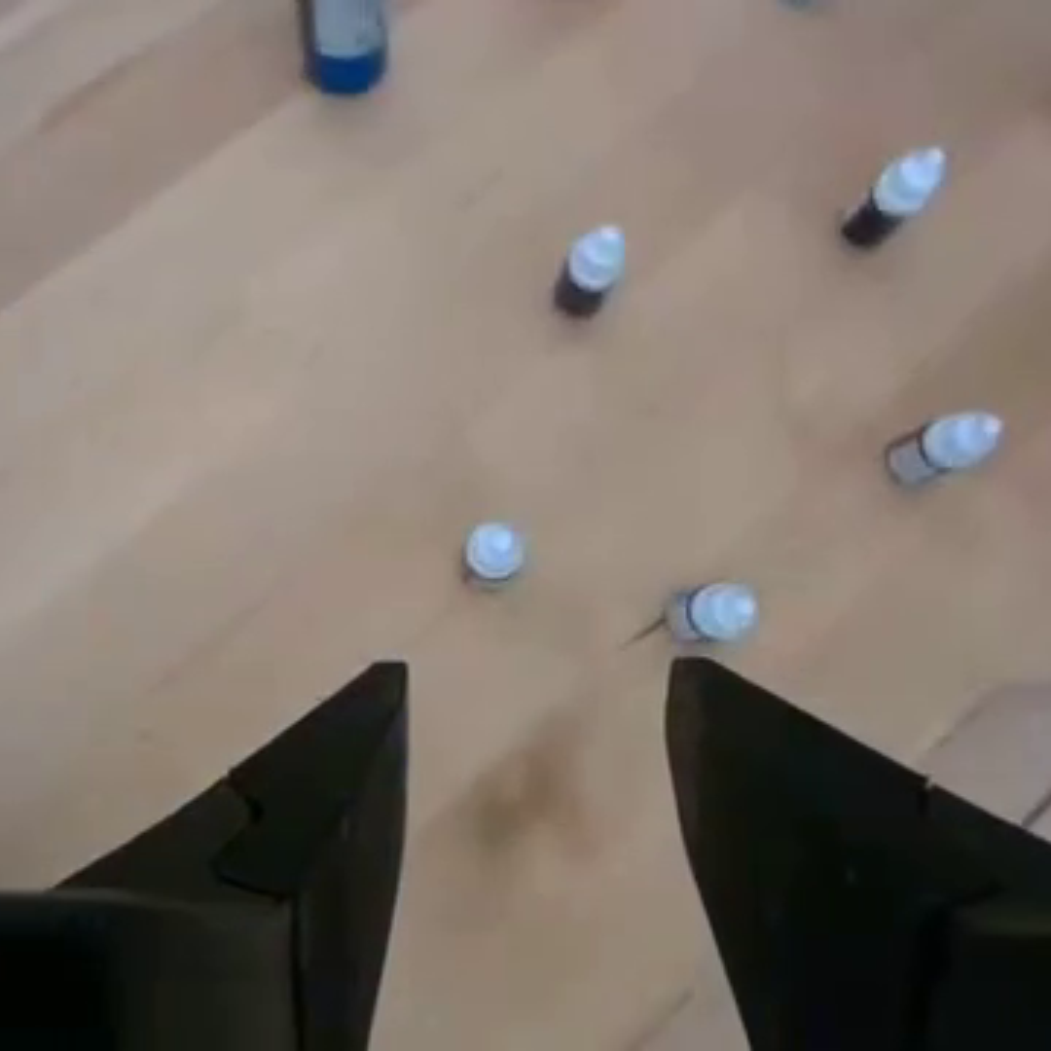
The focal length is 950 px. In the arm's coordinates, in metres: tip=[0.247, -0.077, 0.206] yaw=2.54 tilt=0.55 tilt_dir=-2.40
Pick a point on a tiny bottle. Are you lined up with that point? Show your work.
Tiny bottle: at (912, 179)
Going straight down, the gripper lands at: (369, 711)
Error right in the picture ~ 0.182 m
Error up in the picture ~ 0.178 m
Picture right, in the arm's axes = (cos(yaw), sin(yaw)) = (cos(2.54), sin(2.54)) = (-0.824, 0.566)
Picture up, in the arm's axes = (-sin(yaw), cos(yaw)) = (-0.566, -0.824)
Move = error right * picture right + error up * picture up = 0.182 * (-0.824, 0.566) + 0.178 * (-0.566, -0.824) = (-0.251, -0.044) m
Goal = tip + move = (0.247, -0.077) + (-0.251, -0.044) = (-0.004, -0.121) m
Distance to move = sqrt((-0.251)**2 + (-0.044)**2) = 0.255 m
Lined up (within 0.02 m)? 0.255 >= 0.02, so no
